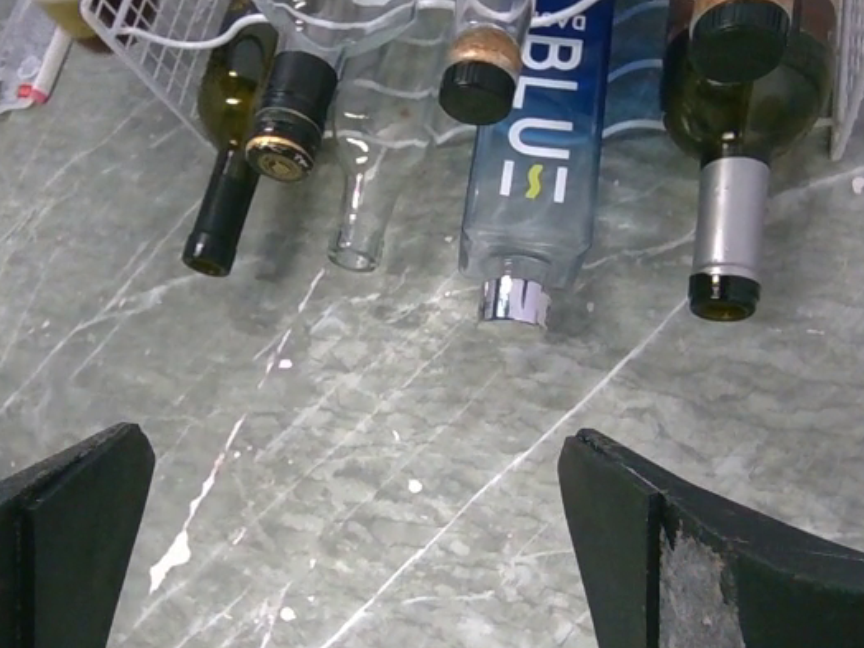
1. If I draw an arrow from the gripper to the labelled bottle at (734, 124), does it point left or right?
Right
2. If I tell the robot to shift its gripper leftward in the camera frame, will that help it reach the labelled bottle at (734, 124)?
No
